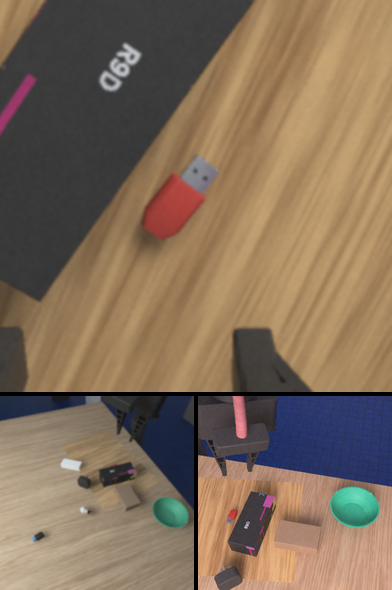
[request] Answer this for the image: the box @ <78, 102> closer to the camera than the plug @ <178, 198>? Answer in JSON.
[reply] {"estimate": true}
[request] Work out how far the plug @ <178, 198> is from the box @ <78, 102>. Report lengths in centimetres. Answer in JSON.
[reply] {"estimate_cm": 7.0}
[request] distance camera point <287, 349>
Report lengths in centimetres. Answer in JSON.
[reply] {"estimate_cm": 34.7}
